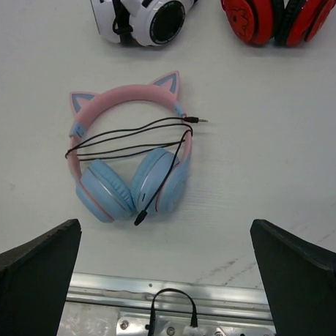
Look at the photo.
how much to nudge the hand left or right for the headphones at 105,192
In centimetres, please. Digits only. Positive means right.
-7.1

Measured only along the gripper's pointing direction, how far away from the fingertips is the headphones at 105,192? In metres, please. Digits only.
0.135

